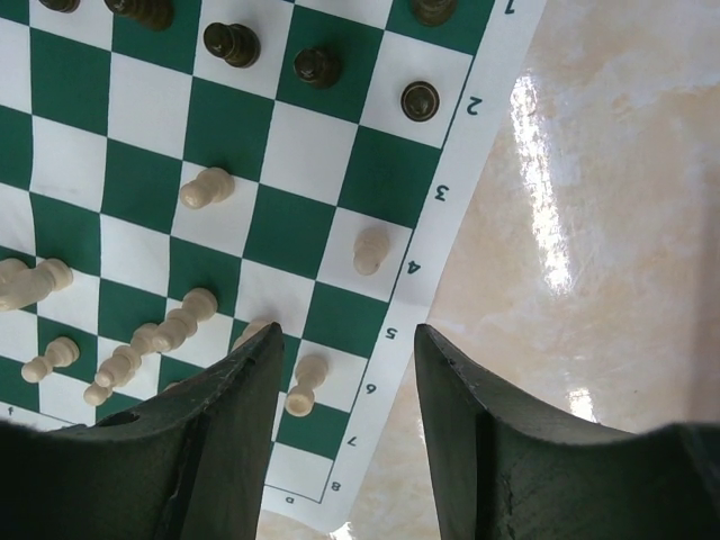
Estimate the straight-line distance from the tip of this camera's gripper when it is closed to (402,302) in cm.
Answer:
7.0

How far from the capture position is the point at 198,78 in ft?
0.61

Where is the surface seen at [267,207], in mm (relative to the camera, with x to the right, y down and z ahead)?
(-43, -31, 205)

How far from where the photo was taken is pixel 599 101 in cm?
17.3

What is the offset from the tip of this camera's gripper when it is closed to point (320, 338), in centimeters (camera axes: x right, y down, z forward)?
(-1.7, 1.3, 7.9)

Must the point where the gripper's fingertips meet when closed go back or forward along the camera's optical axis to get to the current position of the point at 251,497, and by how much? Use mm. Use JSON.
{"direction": "back", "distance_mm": 47}

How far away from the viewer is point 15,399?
0.900 feet

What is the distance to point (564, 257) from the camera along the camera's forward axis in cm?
19.8

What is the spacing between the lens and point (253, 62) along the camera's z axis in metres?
0.18

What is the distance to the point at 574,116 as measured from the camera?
176mm

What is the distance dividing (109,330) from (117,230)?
0.06 metres

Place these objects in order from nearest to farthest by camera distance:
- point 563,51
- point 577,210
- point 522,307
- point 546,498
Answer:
point 546,498 → point 563,51 → point 577,210 → point 522,307

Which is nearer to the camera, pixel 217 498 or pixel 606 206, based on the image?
pixel 217 498

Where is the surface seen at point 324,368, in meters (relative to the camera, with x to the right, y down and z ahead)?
(-0.019, 0.050, 0.232)

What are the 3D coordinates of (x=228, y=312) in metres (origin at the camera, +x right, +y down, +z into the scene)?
(-0.068, 0.020, 0.229)

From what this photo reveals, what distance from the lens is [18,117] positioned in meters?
0.20

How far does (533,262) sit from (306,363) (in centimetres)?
12.3

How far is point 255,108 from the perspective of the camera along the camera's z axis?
18.9 cm

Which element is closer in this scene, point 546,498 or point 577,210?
point 546,498

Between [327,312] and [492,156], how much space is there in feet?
0.35

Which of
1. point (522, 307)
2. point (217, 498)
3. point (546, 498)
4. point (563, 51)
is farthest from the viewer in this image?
point (522, 307)

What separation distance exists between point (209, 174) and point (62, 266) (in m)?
0.10

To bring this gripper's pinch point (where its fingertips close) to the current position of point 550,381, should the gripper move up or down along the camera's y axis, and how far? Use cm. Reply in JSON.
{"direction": "down", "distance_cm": 3.5}

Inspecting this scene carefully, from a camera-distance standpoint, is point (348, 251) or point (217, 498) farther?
point (348, 251)

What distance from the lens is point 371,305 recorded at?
0.22m

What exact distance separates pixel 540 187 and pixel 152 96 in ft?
0.57

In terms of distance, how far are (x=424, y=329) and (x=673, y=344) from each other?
0.475ft
